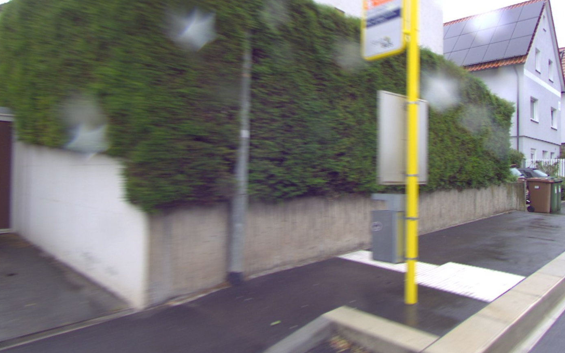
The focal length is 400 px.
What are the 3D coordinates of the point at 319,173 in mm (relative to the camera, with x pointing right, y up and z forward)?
(484, 40, 5243)

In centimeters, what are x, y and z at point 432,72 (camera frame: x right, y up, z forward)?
(269, 179, 713)

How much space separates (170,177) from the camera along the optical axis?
3.76 metres

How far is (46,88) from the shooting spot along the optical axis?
540cm

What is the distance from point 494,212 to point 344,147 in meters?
6.67

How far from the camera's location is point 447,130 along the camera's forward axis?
771 cm

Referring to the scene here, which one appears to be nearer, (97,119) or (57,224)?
(97,119)

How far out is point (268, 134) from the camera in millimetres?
4585

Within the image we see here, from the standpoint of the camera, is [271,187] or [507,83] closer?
[271,187]

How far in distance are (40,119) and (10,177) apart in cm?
282

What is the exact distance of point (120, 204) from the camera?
4221 mm

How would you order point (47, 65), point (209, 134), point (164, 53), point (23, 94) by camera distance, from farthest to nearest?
1. point (23, 94)
2. point (47, 65)
3. point (209, 134)
4. point (164, 53)

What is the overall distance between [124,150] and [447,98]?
19.9ft

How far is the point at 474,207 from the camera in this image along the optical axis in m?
9.37

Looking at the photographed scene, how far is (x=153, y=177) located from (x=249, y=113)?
130 cm

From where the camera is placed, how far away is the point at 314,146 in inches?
202

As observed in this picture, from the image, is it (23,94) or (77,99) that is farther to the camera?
(23,94)

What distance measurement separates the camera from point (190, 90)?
381cm

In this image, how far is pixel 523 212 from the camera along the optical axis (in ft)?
34.8

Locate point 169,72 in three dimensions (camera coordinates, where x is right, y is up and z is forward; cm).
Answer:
(-105, 94, 370)

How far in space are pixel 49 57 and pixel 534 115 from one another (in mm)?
23899

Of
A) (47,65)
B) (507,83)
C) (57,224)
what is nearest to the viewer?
(47,65)

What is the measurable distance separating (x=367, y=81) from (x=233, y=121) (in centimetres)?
253
